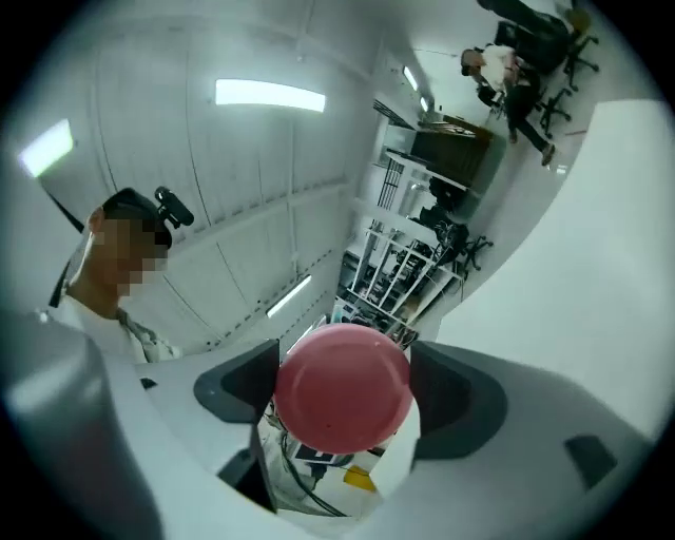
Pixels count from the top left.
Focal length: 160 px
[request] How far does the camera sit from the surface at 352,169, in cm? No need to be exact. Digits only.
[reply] 278
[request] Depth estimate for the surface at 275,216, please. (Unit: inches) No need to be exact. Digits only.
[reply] 87
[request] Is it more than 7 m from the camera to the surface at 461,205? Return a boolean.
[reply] false
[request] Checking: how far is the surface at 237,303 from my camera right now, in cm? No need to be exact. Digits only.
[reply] 237
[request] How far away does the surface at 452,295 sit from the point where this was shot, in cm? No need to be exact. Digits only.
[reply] 227
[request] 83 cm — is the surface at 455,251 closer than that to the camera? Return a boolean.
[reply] false
